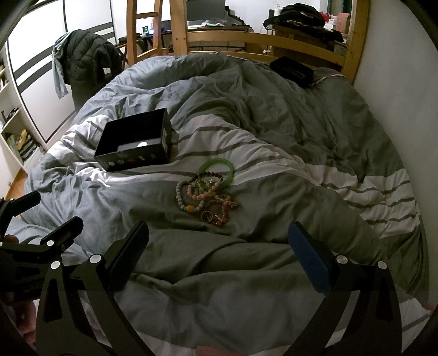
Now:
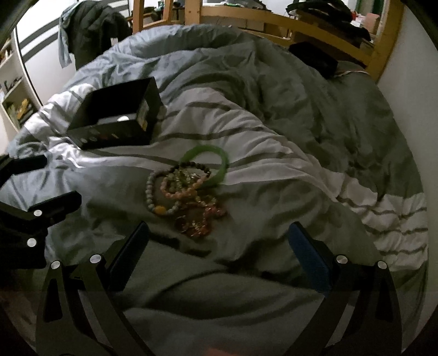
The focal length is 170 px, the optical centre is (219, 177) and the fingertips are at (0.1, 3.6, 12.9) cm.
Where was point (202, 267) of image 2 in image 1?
[229, 239]
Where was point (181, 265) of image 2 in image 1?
[213, 240]
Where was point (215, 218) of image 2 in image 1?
[231, 209]
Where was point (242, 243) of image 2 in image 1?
[253, 221]
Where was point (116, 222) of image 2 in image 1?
[156, 222]
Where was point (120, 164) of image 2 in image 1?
[149, 180]
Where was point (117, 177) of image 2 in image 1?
[151, 189]
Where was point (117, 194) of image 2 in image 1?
[154, 201]
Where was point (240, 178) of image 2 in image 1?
[245, 178]
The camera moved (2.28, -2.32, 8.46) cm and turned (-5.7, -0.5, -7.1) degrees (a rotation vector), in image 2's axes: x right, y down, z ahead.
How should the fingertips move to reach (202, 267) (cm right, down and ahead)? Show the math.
In image 1: (229, 239)
Lens distortion: too large to triangulate
Depth: about 15.1 cm
Right of the camera: about -1.6 cm
Down from the camera: about 9.0 cm
Offset = (right, down, depth) - fingertips = (-1.6, 9.0, 15.1) - (0.1, 3.6, 12.9) = (-1.7, 5.4, 2.2) cm
Is that point where the fingertips would close? no
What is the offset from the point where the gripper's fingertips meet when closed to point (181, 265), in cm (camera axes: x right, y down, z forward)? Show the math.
In image 1: (213, 240)
Lens distortion: too large to triangulate
Depth: about 14.8 cm
Right of the camera: about -3.7 cm
Down from the camera: about 8.7 cm
Offset = (right, down, depth) - fingertips = (-3.7, 8.7, 14.8) - (0.1, 3.6, 12.9) = (-3.8, 5.1, 1.9) cm
Is that point where the fingertips would close? no
